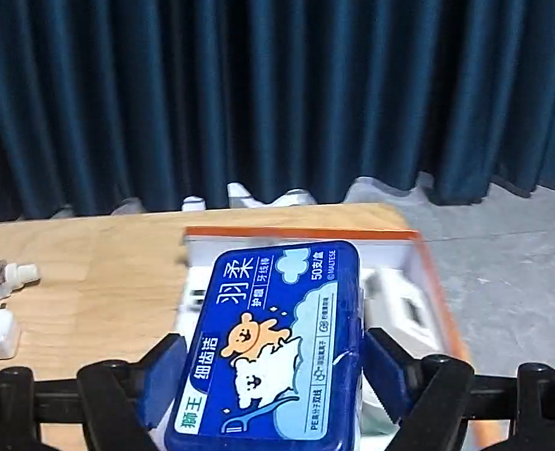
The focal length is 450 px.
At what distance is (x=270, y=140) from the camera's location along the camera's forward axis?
1.051 metres

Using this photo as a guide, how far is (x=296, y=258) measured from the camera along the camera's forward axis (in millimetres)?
152

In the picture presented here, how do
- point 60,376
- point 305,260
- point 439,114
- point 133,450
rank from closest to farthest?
point 133,450 → point 305,260 → point 60,376 → point 439,114

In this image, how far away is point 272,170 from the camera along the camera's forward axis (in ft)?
3.615

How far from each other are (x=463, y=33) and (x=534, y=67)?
0.246 m

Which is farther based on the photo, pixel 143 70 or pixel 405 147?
pixel 405 147

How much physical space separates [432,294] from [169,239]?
0.273 metres

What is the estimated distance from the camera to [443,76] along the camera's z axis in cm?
102.1

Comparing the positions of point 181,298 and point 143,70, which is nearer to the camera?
point 181,298

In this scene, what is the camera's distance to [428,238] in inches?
41.67

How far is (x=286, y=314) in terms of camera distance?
13.4 cm

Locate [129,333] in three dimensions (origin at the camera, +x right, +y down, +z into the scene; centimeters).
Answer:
(-12.8, 9.4, 36.4)

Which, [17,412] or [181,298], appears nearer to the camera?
[17,412]

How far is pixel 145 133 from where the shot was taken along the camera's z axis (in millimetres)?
982

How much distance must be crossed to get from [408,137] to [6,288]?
98.5 cm

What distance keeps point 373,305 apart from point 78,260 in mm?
303

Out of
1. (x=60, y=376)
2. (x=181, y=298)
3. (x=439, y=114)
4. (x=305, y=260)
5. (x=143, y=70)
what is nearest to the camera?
(x=305, y=260)

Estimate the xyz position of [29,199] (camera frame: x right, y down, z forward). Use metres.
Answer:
(-0.616, -0.066, 0.985)

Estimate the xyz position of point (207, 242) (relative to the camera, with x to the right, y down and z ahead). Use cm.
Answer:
(-6.6, 1.6, 41.5)

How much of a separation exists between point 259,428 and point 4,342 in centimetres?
31.6

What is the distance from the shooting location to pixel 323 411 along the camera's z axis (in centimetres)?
10.7

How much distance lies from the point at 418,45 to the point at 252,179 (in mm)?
530

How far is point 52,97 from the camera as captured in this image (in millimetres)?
891
